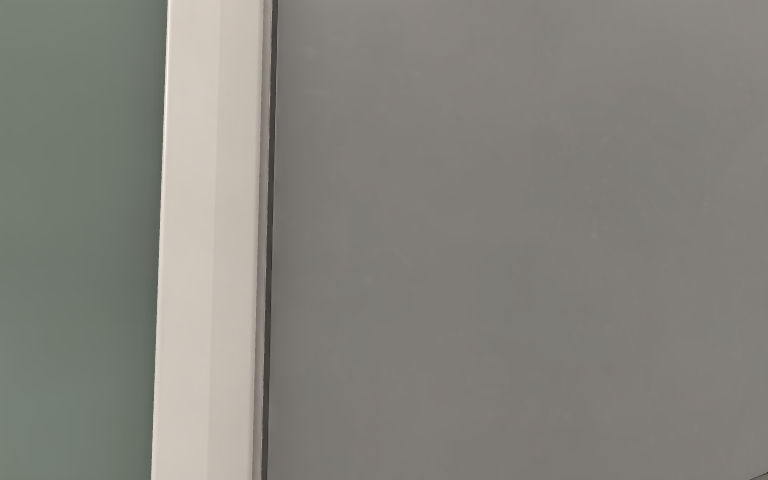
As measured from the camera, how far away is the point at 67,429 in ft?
0.756

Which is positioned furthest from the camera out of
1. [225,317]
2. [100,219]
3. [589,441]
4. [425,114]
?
[589,441]

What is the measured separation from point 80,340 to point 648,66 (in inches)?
21.64

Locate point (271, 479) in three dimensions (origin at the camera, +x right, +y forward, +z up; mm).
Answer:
(-70, 234, -150)

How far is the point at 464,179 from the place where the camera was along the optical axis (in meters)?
0.297

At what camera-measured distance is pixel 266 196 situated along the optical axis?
23.6 cm

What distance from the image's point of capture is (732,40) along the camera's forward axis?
455mm

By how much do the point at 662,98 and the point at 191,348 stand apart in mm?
493

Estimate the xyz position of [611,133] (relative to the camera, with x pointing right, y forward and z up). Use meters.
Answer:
(0.222, 0.365, 0.104)

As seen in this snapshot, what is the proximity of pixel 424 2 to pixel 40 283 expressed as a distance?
324mm

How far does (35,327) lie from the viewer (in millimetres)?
226

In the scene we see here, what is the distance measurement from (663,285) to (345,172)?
0.355 metres

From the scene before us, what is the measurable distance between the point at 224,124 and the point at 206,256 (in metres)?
0.076

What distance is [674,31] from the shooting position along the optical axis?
16.15 inches

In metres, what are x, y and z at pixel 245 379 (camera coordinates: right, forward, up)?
(-0.081, 0.218, -0.081)

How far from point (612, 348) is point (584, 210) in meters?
0.135

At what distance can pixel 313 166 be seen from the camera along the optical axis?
250 millimetres

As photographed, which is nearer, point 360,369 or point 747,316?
point 360,369

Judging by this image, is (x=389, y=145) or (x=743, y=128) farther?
(x=743, y=128)

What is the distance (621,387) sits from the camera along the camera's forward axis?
35.9 cm

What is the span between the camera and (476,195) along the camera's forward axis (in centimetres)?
30.1

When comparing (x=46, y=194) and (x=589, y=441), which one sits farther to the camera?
(x=589, y=441)

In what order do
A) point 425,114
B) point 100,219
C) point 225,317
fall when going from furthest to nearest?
point 425,114 > point 100,219 > point 225,317
